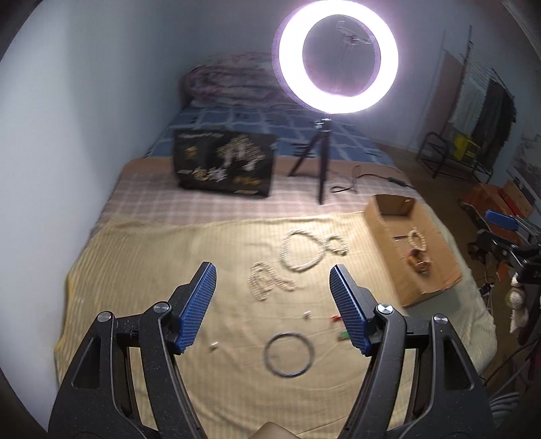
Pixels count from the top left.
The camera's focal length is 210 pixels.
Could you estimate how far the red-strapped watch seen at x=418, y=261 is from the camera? The camera is 38.7 cm from the red-strapped watch seen at x=418, y=261.
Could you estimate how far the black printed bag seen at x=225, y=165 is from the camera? The camera is 44.5 cm from the black printed bag seen at x=225, y=165.
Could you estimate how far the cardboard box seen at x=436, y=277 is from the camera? The camera is 35.5 cm from the cardboard box seen at x=436, y=277.
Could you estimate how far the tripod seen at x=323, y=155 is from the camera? The camera is 46.8 cm from the tripod seen at x=323, y=155.
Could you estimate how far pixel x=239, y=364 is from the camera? The camera is 23.3 cm from pixel x=239, y=364.
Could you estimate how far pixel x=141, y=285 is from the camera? The camera is 28.6 cm from pixel x=141, y=285.
